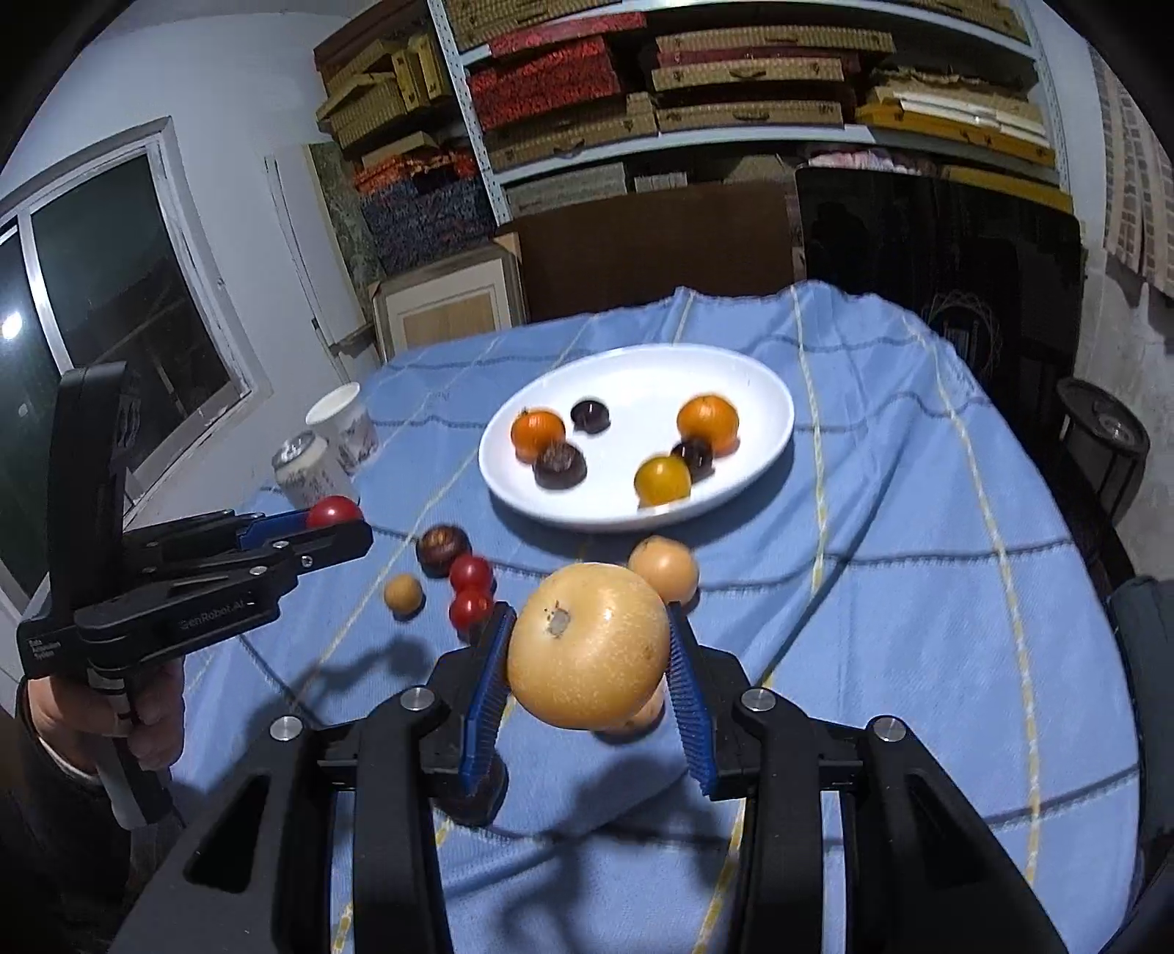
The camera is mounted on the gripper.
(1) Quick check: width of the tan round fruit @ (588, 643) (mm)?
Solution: 38 mm
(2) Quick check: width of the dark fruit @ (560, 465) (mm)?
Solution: 41 mm
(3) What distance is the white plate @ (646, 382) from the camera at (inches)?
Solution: 17.4 in
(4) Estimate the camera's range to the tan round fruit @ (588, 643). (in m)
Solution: 0.098 m
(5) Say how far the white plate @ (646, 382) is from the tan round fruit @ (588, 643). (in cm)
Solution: 38.0 cm
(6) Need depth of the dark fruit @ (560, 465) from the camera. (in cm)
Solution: 33.9 cm
